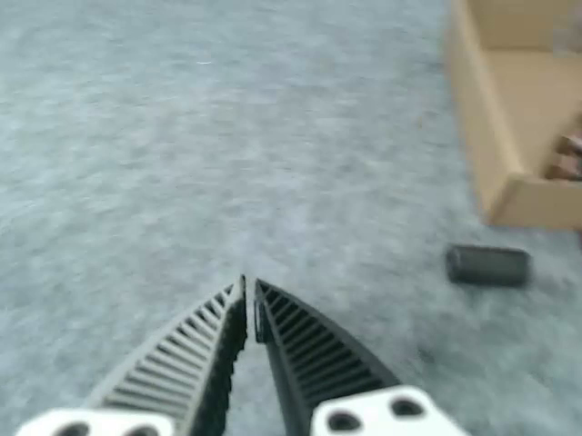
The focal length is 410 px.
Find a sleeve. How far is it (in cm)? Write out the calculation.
Position in the image: (486, 265)
Endpoints: (486, 285), (489, 246)
Size in the image = √((489 − 486)² + (285 − 246)²) = 39 px
Real size ≈ 1.7 cm
Depth = focal length × real size / size in the image = 410 × 1.7 / 39 = 17.9 cm
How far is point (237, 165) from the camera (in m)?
0.221
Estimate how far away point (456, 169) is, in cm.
21.2
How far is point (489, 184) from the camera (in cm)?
19.3
